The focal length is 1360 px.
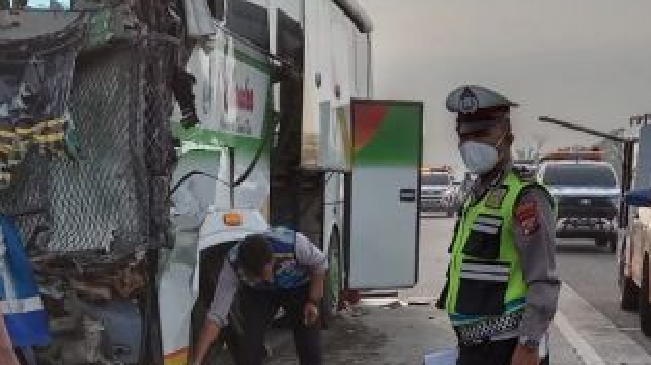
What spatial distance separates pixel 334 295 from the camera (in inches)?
521

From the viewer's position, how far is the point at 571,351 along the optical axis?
11584 millimetres

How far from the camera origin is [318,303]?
8.05 metres

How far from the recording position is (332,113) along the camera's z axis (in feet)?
42.5

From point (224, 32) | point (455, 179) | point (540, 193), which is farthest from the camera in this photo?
point (455, 179)

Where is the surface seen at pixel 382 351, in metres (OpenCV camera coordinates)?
(0.49, 1.46, 11.93)

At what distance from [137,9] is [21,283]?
2.05 metres

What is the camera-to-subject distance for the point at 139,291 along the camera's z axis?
22.7ft

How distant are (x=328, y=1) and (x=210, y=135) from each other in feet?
19.9

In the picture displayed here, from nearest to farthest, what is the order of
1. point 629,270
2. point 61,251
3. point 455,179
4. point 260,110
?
1. point 61,251
2. point 260,110
3. point 629,270
4. point 455,179

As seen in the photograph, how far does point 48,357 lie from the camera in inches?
269

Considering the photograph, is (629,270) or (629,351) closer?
(629,351)

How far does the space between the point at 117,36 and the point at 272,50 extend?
3.63 meters

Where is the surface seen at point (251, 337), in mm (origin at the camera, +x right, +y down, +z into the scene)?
(-436, 911, 8062)

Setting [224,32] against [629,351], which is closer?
[224,32]

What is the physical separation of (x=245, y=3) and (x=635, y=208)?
21.6ft

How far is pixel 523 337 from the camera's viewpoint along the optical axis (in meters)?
5.04

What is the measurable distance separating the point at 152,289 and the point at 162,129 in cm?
83

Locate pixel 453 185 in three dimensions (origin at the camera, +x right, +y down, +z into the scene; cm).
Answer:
(401, 9, 4326)

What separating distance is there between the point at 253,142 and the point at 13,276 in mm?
4475

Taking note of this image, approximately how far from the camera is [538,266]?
5084 mm

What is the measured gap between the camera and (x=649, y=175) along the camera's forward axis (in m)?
15.3

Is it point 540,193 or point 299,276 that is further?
point 299,276
